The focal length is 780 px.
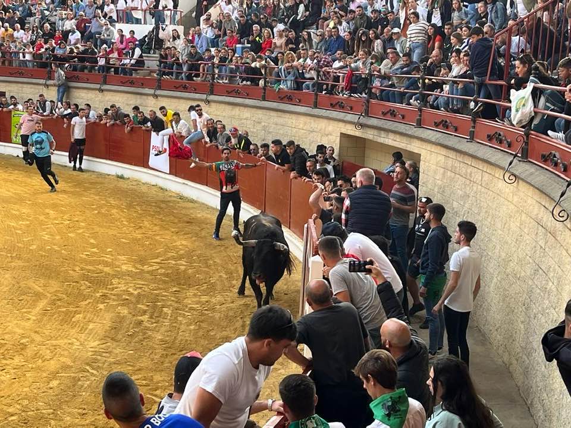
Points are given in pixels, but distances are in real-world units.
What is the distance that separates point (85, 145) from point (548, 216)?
17559 millimetres

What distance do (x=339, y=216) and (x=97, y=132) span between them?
14.3m

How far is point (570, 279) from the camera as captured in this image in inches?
259

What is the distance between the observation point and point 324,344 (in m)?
5.15

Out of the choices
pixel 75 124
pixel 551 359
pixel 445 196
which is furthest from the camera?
pixel 75 124

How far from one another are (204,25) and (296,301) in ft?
56.3

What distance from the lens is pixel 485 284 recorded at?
9.58 meters

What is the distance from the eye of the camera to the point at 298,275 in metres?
12.9

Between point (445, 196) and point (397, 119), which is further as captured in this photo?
point (397, 119)

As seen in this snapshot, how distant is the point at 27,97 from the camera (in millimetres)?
27328

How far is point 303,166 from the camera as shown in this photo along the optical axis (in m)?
14.6

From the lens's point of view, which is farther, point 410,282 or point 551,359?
point 410,282

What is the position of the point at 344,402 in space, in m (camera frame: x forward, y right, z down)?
(5.18, 0.39, 1.26)

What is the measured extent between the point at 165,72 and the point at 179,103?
8.11ft

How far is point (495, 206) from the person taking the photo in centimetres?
934

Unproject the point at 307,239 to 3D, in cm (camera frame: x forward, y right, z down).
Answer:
(1055, 30, 34)

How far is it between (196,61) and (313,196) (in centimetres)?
1241

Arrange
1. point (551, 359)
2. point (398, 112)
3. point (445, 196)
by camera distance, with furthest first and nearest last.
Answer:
point (398, 112) > point (445, 196) > point (551, 359)

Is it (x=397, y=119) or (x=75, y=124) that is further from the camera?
(x=75, y=124)

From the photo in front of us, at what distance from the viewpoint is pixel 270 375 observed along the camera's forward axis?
873 cm

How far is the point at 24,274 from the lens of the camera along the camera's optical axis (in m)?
12.0

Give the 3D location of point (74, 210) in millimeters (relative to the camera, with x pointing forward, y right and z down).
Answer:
(16922, -4589, -84)

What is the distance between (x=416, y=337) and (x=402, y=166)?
561 centimetres
